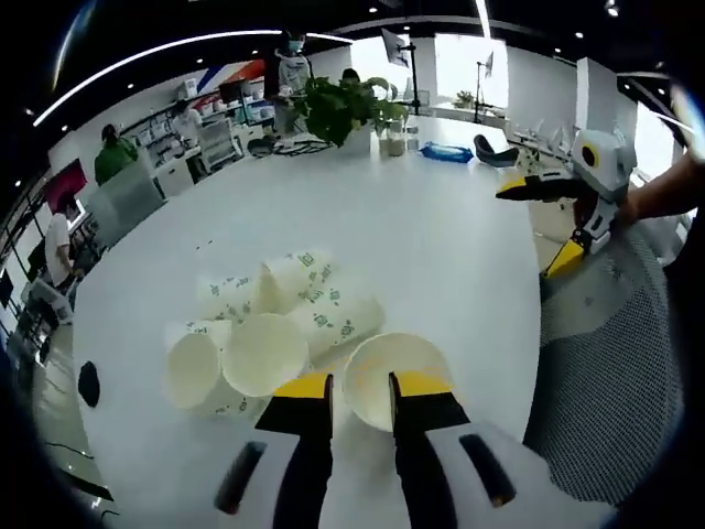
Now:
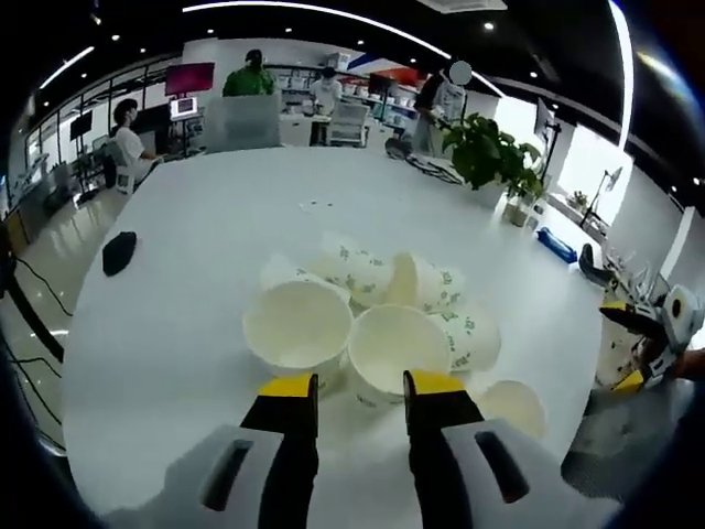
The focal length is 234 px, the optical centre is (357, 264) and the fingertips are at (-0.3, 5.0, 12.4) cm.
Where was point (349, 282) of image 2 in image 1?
[231, 310]
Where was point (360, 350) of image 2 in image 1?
[236, 371]
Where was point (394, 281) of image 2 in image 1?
[261, 290]
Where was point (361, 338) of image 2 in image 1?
[233, 362]
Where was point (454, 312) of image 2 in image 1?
[319, 290]
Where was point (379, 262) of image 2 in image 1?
[245, 280]
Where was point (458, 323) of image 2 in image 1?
[325, 299]
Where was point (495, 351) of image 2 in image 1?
[374, 306]
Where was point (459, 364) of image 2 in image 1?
[348, 333]
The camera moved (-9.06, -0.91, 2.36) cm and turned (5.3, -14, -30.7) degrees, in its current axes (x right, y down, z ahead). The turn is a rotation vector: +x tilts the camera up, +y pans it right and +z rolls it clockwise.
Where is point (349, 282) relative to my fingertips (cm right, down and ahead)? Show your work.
In image 1: (231, 310)
Lens distortion: too large to triangulate
Depth by eye: about 23.4 cm
Right of the camera = (x - centre x) * depth / focal length = (349 - 357) * 23.4 / 234 = -0.8 cm
Down from the camera = (y - centre y) * depth / focal length = (282 - 264) * 23.4 / 234 = 1.8 cm
From the fingertips = (right, down, depth) - fingertips = (-0.8, 1.8, 23.4) - (-0.3, 5.0, 12.4) = (-0.5, -3.2, 11.0) cm
Between the fingers? no
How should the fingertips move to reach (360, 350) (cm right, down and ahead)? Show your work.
In image 1: (236, 371)
Lens distortion: too large to triangulate
Depth by eye: about 14.8 cm
Right of the camera: about 0.2 cm
Down from the camera: about 5.8 cm
From the fingertips = (right, down, depth) - fingertips = (0.2, 5.8, 14.8) - (-0.3, 5.0, 12.4) = (0.5, 0.8, 2.4) cm
Between the fingers? no
